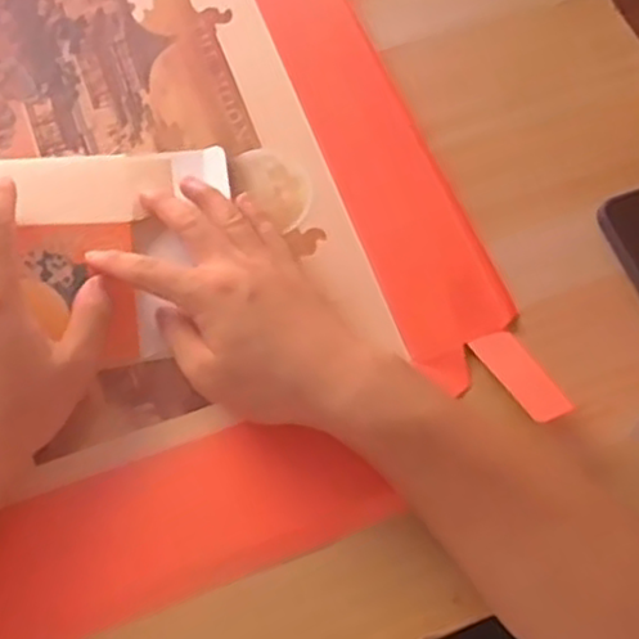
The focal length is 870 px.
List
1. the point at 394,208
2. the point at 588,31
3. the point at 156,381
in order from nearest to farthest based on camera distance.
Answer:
the point at 156,381, the point at 394,208, the point at 588,31

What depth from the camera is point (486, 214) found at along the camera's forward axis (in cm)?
62.0

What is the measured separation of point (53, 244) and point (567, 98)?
1.270 ft

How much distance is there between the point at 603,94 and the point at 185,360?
1.253 ft

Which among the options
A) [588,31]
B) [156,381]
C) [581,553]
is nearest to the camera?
[581,553]

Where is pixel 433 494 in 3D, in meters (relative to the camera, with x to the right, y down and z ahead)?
(0.057, 0.087, 0.448)

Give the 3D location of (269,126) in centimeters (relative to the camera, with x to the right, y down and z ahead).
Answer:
(-3.3, -12.7, 56.2)

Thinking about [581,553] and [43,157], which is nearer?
[581,553]

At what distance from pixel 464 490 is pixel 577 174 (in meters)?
0.29

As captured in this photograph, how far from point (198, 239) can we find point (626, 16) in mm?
405

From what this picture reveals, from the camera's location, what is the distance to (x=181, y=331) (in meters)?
0.48

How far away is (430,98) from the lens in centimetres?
65.1

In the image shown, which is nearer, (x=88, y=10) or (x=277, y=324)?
(x=277, y=324)

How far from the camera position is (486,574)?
0.45 meters

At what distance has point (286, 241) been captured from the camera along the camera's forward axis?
1.727ft

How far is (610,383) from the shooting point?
0.55 meters

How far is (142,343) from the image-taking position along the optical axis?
0.50 metres

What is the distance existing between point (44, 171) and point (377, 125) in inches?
8.52

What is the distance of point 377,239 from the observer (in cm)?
54.2

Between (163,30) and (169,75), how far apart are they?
0.04 m

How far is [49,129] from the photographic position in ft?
1.80

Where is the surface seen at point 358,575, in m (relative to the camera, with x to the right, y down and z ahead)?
(0.020, 0.134, 0.470)

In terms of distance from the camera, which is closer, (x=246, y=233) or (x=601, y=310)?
(x=246, y=233)
